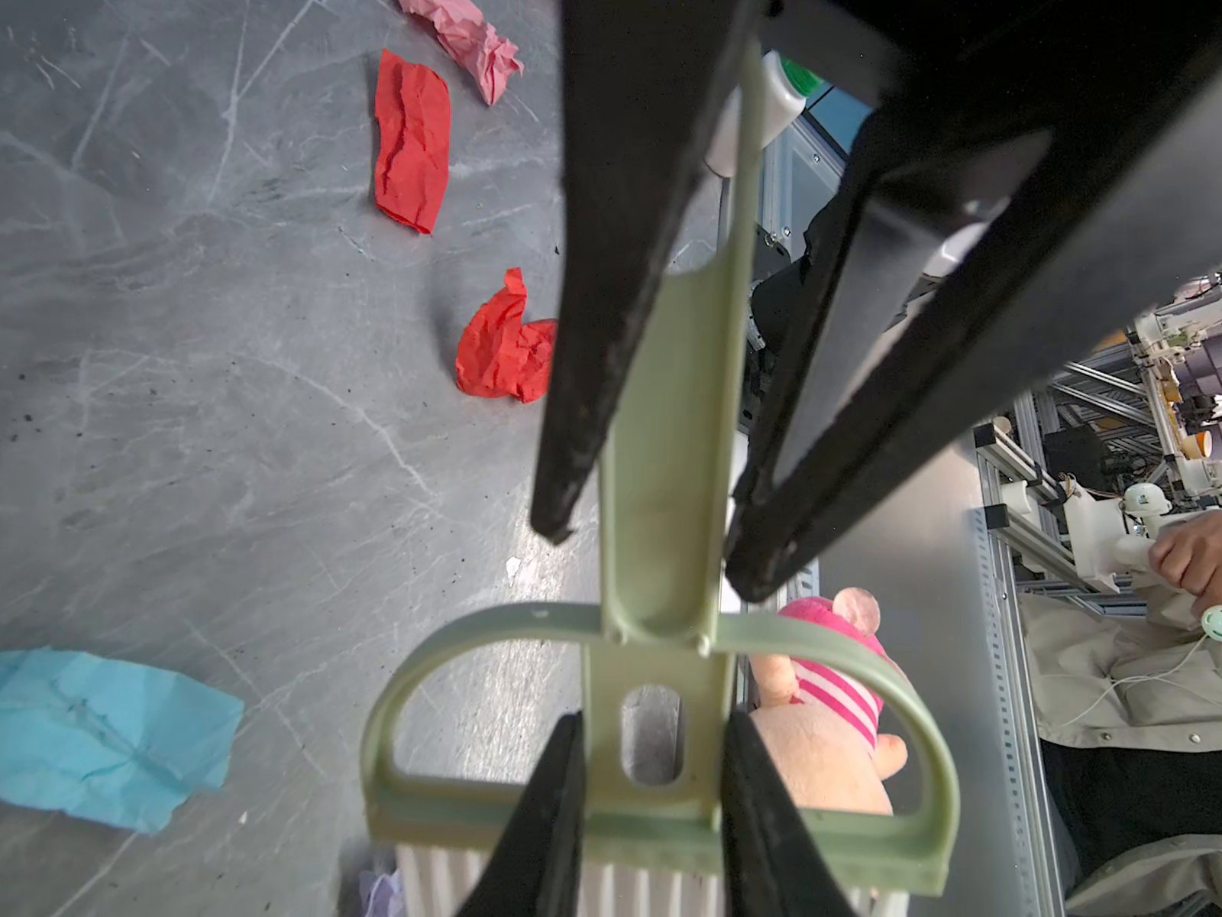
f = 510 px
Input: In a mirror-image copy of the picture, is the pale green plastic dustpan farther right than the light blue scrap at (89, 737)?
Output: no
Input: If the light blue scrap at (89, 737) is struck on the side facing toward the red paper scrap at (410, 176), which way does it get knocked from the camera's view, right or left?
Output: left
Input: If the red paper scrap at (410, 176)'s image x-coordinate (increasing rightward) were mistakenly reported using the pale green plastic dustpan's, would the value be too large or too small?
Output: too large
Input: Were the photo printed and hung upside down on a wall, which of the red paper scrap at (410, 176) or the light blue scrap at (89, 737) would be seen nearer the floor?
Output: the red paper scrap
Input: Suppose someone stood far beyond both objects, looking straight back toward the camera. Which would be nearer to them, the light blue scrap at (89, 737) or the pale green plastic dustpan?
Output: the light blue scrap
